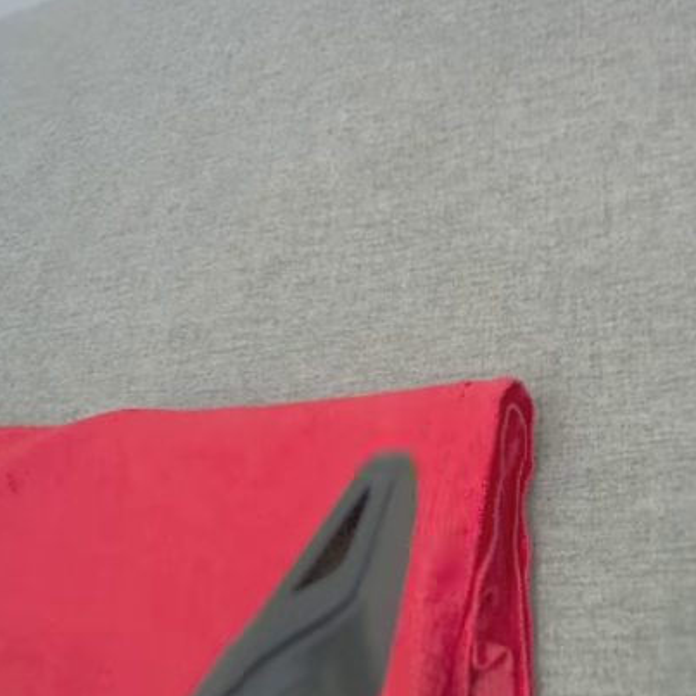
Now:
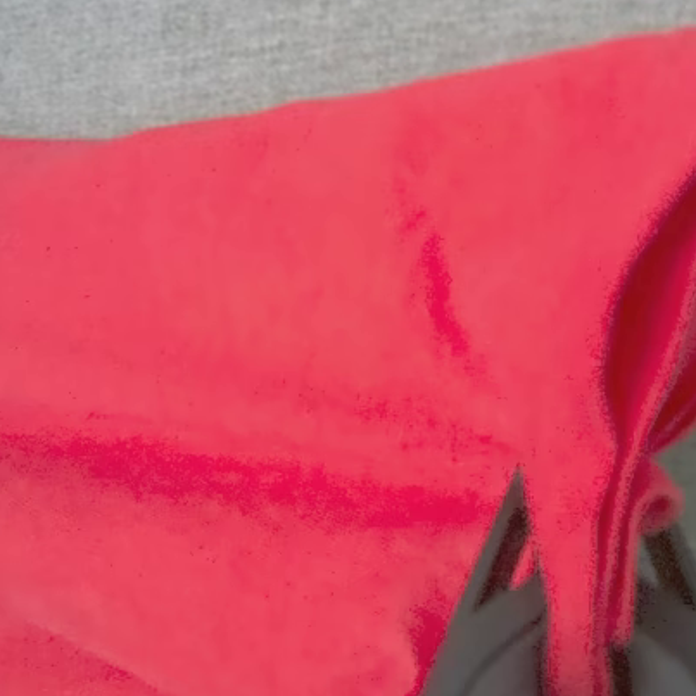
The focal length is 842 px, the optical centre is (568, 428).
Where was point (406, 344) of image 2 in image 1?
[308, 505]
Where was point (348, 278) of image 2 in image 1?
[275, 469]
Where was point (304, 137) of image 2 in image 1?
[255, 394]
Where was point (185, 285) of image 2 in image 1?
[166, 484]
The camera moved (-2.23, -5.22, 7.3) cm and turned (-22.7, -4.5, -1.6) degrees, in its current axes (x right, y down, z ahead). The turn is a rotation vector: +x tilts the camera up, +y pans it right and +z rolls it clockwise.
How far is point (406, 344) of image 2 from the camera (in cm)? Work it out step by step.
In image 1: (308, 505)
Lens distortion: small
Corrected for the turn = (308, 505) rotated by (22.7, 4.5, 1.6) degrees = (372, 158)
Parallax in y = 158 - 344 = -186 px
Pixels from centre = 158 - 428 = -270 px
Depth = (focal length * move down - pixels from centre * move ahead) / parallax = (842 * (-5.22) - (-270) * 7.3) / (-186) = (-4395.24 - (-1971)) / (-186) = -2424.24 / (-186) = 13.0 cm
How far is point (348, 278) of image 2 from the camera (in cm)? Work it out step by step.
In image 1: (275, 469)
Lens distortion: small
Corrected for the turn = (275, 469) rotated by (22.7, 4.5, 1.6) degrees = (336, 118)
Parallax in y = 118 - 278 = -160 px
Pixels from centre = 118 - 428 = -310 px
Depth = (focal length * move down - pixels from centre * move ahead) / parallax = (842 * (-5.22) - (-310) * 7.3) / (-160) = (-4395.24 - (-2263)) / (-160) = -2132.24 / (-160) = 13.3 cm
